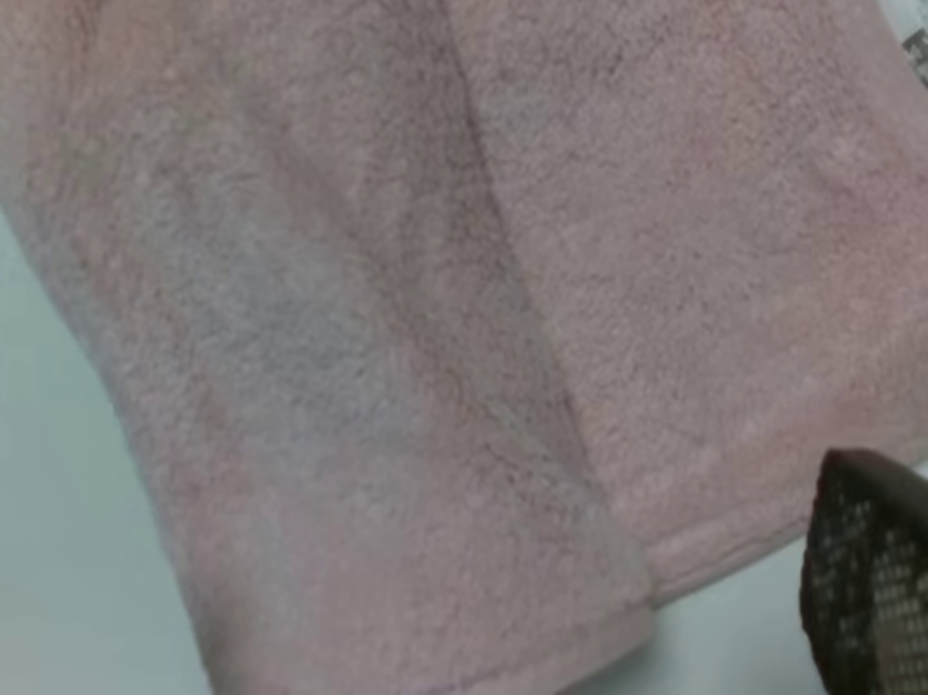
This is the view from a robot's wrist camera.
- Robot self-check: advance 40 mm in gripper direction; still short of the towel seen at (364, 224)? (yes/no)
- yes
